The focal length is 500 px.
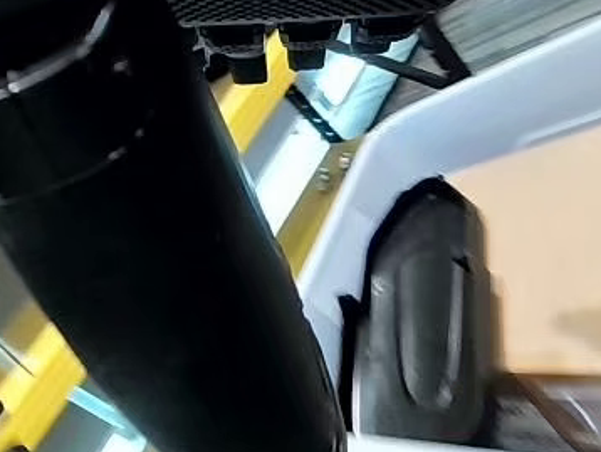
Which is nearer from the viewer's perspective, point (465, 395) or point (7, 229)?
point (7, 229)

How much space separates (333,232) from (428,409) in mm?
204

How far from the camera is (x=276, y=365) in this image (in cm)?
7.2

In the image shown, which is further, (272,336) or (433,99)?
(433,99)

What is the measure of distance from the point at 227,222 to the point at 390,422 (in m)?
0.411

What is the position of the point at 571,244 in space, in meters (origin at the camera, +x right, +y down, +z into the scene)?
(0.210, 0.014, 0.416)

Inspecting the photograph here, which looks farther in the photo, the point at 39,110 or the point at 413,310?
the point at 413,310

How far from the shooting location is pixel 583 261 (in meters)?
0.401

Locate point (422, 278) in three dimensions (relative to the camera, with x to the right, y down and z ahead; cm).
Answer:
(11.1, 4.7, 48.3)

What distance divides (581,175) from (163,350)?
461 millimetres

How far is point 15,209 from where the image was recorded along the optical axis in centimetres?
5.0

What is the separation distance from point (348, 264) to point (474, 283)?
0.474ft

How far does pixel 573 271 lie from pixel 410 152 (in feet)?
0.727

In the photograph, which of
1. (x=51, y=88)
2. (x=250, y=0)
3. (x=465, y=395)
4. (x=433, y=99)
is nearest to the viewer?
(x=51, y=88)

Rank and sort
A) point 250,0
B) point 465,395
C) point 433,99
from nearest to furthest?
point 250,0 < point 465,395 < point 433,99

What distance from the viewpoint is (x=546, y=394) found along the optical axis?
14.61 inches

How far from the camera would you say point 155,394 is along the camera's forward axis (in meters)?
0.069

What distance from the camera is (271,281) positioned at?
0.224 feet

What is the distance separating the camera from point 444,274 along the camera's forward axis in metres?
0.466

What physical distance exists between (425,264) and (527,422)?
0.153 metres

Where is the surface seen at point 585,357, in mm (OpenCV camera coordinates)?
(189, 87, 361)

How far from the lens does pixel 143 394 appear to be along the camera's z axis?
0.225ft

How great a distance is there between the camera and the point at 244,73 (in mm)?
144
